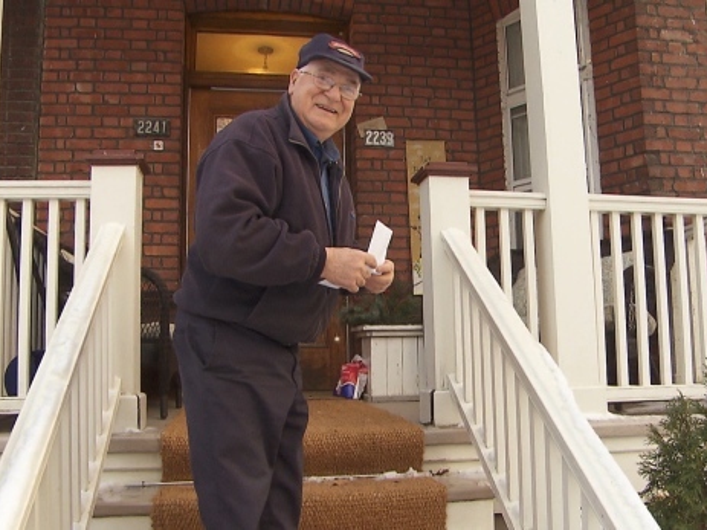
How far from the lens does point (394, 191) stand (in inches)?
230

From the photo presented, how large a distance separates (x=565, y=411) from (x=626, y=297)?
7.91 feet

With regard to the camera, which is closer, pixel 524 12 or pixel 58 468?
pixel 58 468

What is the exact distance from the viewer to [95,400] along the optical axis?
2833mm

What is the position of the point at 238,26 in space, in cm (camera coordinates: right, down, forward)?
(-88, -182, 602)

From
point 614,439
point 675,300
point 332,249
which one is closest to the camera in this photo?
point 332,249

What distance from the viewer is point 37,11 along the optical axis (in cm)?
553

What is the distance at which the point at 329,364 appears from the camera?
5.76 meters

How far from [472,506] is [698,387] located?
1520 mm

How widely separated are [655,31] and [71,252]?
159 inches

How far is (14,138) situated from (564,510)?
182 inches

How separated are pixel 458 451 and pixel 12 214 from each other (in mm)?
2457

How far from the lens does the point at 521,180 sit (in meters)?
5.87

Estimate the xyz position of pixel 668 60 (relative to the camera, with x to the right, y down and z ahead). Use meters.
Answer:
(2.11, -1.38, 5.34)

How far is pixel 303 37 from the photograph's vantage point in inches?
241

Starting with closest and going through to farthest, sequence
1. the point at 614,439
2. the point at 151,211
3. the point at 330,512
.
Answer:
the point at 330,512 → the point at 614,439 → the point at 151,211

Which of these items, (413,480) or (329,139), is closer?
(329,139)

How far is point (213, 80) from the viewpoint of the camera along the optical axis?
5.91m

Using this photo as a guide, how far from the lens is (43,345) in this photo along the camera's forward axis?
409 cm

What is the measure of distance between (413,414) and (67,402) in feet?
6.43

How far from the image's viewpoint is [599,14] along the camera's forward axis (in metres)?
5.56

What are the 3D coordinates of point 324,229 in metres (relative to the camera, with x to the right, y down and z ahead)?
(-0.08, -0.09, 2.04)

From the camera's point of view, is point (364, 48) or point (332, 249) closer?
point (332, 249)
